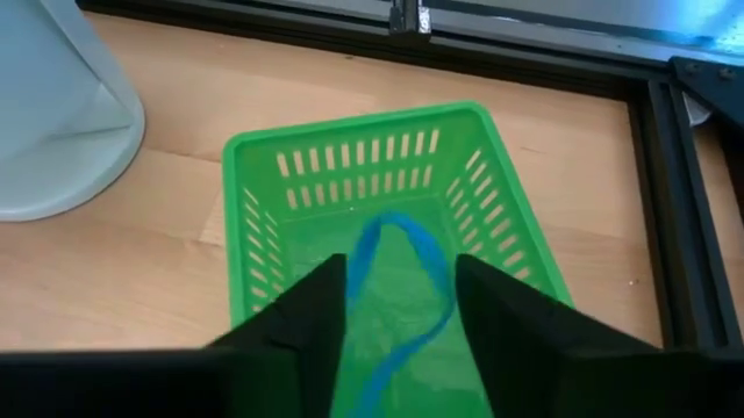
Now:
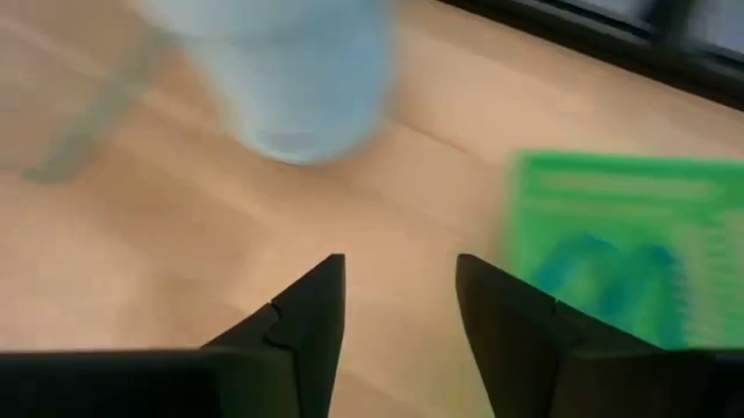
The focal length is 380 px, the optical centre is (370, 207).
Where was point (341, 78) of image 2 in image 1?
out of view
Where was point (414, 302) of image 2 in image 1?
[175, 343]
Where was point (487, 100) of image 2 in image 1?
[243, 111]
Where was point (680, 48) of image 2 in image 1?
[404, 29]
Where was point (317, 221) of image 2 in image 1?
[51, 281]
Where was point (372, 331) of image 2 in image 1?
hidden
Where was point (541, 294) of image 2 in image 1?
on the gripper
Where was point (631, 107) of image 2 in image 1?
[385, 90]
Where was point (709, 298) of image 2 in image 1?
[474, 246]
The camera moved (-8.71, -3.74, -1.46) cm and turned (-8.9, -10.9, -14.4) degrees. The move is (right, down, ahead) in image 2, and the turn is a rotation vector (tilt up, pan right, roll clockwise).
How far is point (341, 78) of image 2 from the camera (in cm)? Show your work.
Same point in image 1: out of view, so can't triangulate
Estimated depth ~ 16.0 cm
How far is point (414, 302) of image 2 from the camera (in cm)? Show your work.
Same point in image 1: (175, 343)
Lens distortion: small
Corrected for the turn = (175, 343) rotated by (8.9, 10.9, 14.4) degrees = (246, 234)
Shift in x = 246 - 414 = -168 px
Pixels from centre = 246 - 370 = -124 px
Depth = (focal length * move right - pixels from centre * move ahead) / shift = (380 * (-8.71) - (-124) * (-1.46)) / (-168) = (-3309.8 - 181.04) / (-168) = -3490.84 / (-168) = 20.8 cm
